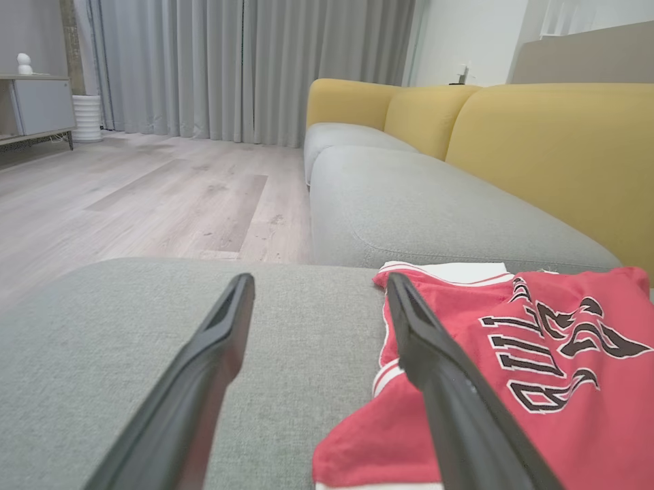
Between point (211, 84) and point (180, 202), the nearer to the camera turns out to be point (180, 202).
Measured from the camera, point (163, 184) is 181 centimeters away.
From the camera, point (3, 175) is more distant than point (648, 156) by 102 centimeters.
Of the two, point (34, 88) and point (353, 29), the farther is point (353, 29).
